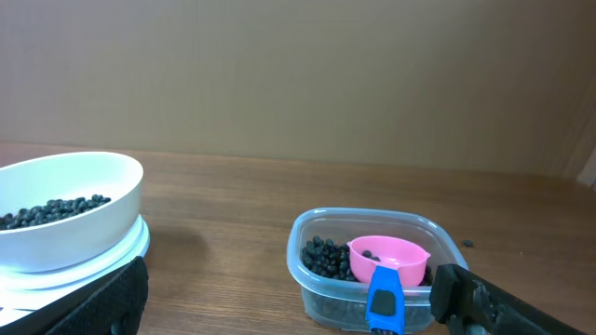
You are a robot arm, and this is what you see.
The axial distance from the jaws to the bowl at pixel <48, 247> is 0.131 metres.
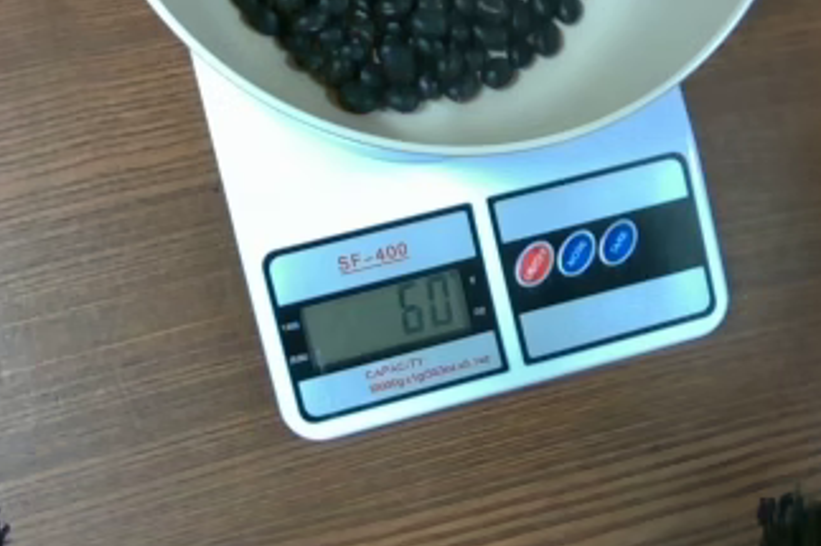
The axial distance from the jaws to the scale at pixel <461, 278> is 0.161 metres.
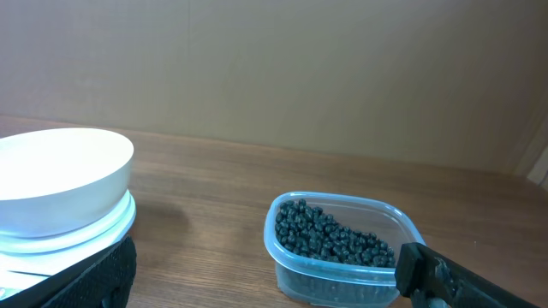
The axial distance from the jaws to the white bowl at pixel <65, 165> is 0.256 metres.
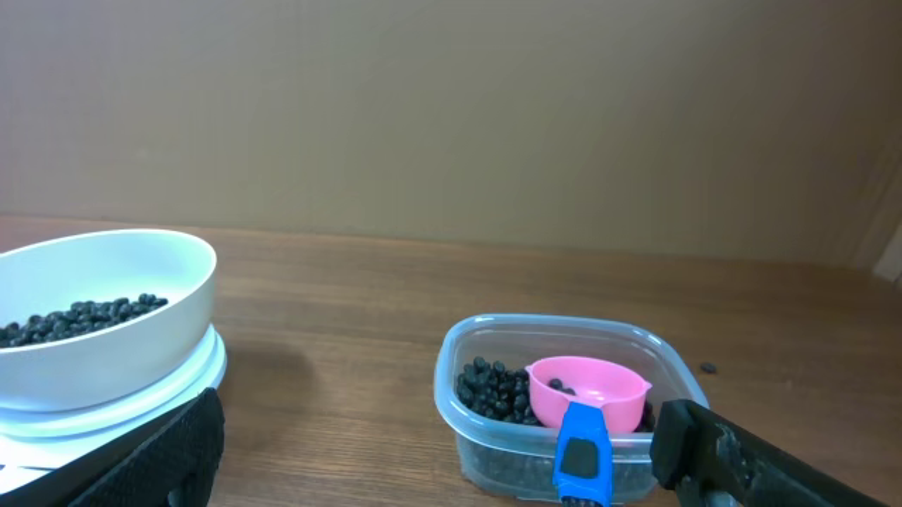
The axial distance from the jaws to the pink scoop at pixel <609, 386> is 0.181 metres.
